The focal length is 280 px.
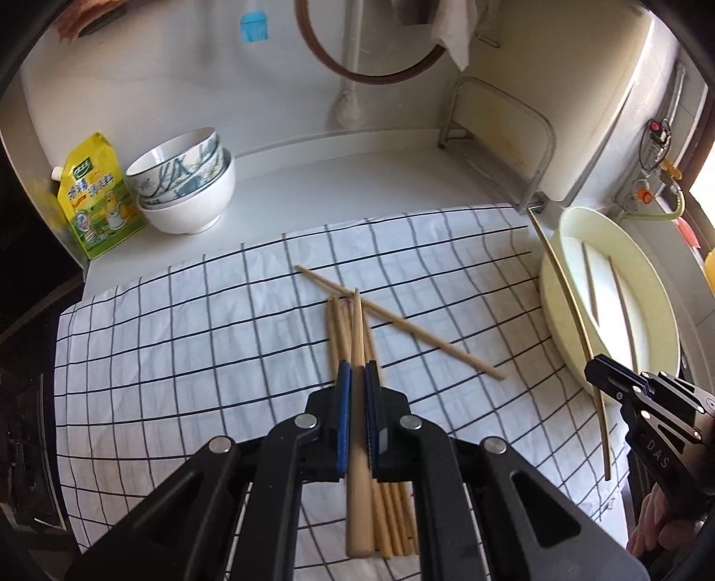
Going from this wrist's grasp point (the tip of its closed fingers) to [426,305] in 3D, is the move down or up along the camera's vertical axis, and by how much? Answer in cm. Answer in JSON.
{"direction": "up", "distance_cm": 2.9}

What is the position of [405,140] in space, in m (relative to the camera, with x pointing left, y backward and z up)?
(-0.087, -0.426, 0.285)

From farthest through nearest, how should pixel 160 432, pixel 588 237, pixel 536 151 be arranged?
pixel 588 237 → pixel 536 151 → pixel 160 432

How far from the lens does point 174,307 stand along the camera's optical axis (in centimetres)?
24.7

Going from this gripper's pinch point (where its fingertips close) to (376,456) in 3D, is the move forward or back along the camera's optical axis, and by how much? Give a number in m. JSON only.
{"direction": "back", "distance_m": 0.062}

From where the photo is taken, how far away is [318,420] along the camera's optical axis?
78 mm

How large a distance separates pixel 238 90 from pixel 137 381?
1.216 ft

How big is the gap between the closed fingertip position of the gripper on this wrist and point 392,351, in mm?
120

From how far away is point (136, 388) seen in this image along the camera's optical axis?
201 millimetres

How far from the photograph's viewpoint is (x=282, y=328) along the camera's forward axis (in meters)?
0.25

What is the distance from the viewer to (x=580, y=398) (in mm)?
219

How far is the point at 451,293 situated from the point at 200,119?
39.4cm

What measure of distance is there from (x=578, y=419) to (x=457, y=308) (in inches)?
7.80

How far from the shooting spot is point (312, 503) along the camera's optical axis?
0.17 metres

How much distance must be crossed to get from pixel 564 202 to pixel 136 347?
63.1 centimetres

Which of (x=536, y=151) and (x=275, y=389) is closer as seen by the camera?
(x=275, y=389)

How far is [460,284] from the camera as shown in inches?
11.31

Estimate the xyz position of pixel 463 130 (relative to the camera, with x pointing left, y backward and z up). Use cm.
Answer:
(-21.5, -44.3, 34.1)

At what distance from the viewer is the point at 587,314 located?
0.18 meters

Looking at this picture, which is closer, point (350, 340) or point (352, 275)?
point (350, 340)

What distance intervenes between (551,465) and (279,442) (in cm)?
27.6

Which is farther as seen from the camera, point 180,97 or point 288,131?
point 288,131

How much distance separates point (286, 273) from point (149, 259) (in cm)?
20.7

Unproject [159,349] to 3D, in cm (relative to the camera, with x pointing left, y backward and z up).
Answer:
(20.2, -22.5, -5.1)

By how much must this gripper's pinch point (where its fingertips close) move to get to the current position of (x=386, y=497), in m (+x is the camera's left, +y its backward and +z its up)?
(-0.023, -0.042, -0.119)

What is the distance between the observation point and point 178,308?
247mm

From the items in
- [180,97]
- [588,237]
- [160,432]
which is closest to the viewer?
[160,432]
